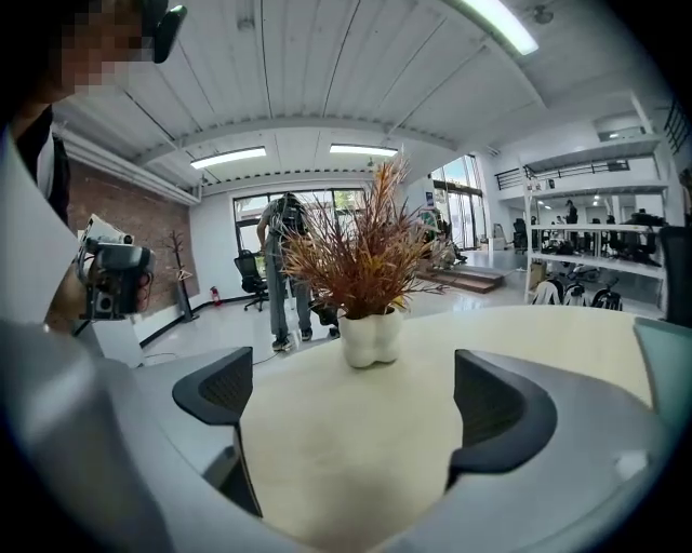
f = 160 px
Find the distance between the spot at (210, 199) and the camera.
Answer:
315 centimetres.
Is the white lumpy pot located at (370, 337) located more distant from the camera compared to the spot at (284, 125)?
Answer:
No.
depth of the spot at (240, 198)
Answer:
352 centimetres.
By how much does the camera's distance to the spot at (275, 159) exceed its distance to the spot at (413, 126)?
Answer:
64 centimetres.
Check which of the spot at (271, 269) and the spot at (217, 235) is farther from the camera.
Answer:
The spot at (217, 235).
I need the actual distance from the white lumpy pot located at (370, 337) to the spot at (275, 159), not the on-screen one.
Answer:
380 centimetres.
